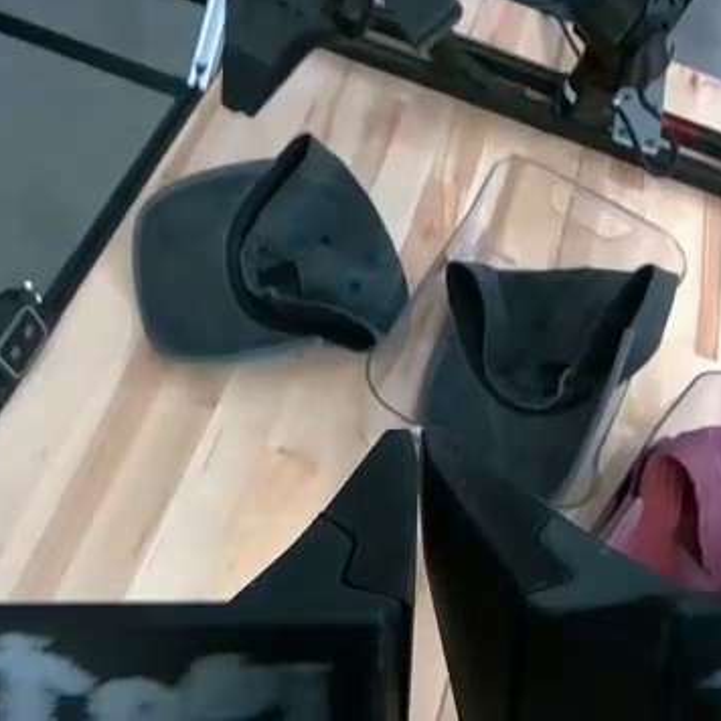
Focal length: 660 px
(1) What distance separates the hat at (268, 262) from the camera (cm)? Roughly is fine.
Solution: 56cm
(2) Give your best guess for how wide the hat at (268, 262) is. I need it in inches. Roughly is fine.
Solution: 6in
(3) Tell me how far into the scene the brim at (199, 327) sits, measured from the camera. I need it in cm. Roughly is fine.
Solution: 52cm
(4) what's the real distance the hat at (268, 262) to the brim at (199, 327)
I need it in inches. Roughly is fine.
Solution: 3in
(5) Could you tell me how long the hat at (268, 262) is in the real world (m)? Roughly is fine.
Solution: 0.22m
